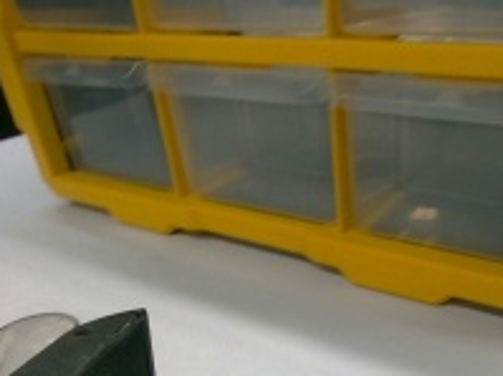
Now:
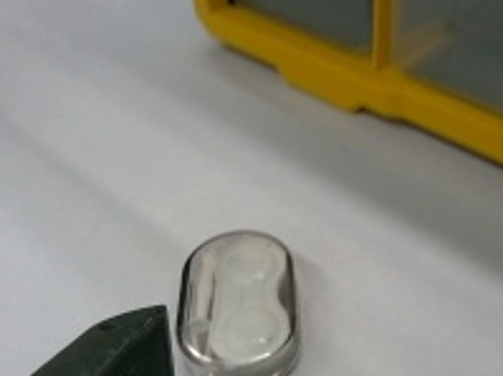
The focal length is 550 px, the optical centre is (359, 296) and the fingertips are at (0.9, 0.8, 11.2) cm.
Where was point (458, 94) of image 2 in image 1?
[242, 205]
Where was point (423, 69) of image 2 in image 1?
[217, 192]
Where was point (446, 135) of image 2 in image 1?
[237, 236]
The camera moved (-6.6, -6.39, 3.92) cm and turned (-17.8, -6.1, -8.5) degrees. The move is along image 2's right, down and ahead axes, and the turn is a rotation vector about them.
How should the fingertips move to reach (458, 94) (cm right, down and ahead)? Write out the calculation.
Same point in image 1: (242, 205)
Lens distortion: small
Without the rotation = (242, 205) rotated by (17.8, 6.1, 8.5) degrees = (322, 3)
Disparity in x = 322 − 458 = -136 px
Pixels from centre = 322 − 359 = -37 px
Depth = (focal length × move right − pixels from centre × move ahead) / disparity = (550 × (-6.6) − (-37) × 3.92) / (-136) = (-3630 − (-145.04)) / (-136) = -3484.96 / (-136) = 25.6 cm
Right of the camera = (x − centre x) × depth / focal length = (458 − 359) × 25.6 / 550 = 4.6 cm
Down from the camera = (y − centre y) × depth / focal length = (94 − 296) × 25.6 / 550 = -9.4 cm
From the fingertips = (right, down, depth) − fingertips = (4.6, -9.4, 25.6) − (0.9, 0.8, 11.2) = (3.7, -10.2, 14.4) cm
Between the fingers? no
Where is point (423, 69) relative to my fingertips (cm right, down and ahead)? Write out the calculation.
Same point in image 1: (217, 192)
Lens distortion: small
Without the rotation = (217, 192) rotated by (17.8, 6.1, 8.5) degrees = (297, -16)
Disparity in x = 297 − 423 = -126 px
Pixels from centre = 297 − 359 = -62 px
Depth = (focal length × move right − pixels from centre × move ahead) / disparity = (550 × (-6.6) − (-62) × 3.92) / (-126) = (-3630 − (-243.04)) / (-126) = -3386.96 / (-126) = 26.9 cm
Right of the camera = (x − centre x) × depth / focal length = (423 − 359) × 26.9 / 550 = 3.1 cm
Down from the camera = (y − centre y) × depth / focal length = (69 − 296) × 26.9 / 550 = -11.1 cm
From the fingertips = (right, down, depth) − fingertips = (3.1, -11.1, 26.9) − (0.9, 0.8, 11.2) = (2.2, -11.9, 15.7) cm
Between the fingers? no
